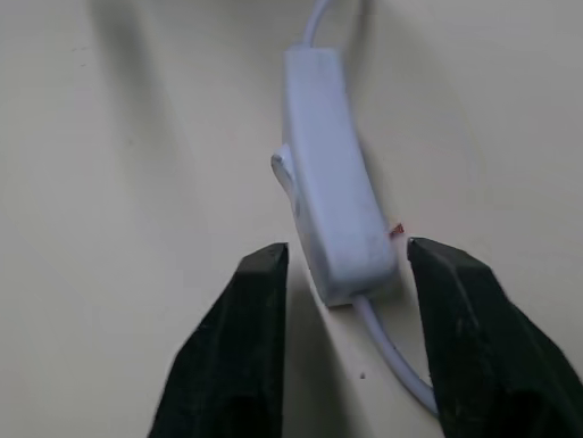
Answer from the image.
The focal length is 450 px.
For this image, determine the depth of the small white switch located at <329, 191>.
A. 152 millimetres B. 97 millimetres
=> B
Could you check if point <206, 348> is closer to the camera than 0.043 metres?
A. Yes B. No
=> B
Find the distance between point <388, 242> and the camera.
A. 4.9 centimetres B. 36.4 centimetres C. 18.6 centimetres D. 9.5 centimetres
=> D
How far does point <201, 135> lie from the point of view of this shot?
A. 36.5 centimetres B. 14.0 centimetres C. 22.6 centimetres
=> B
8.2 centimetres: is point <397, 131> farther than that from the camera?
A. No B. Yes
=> B
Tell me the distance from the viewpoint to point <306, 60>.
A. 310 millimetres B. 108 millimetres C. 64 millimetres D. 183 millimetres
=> B
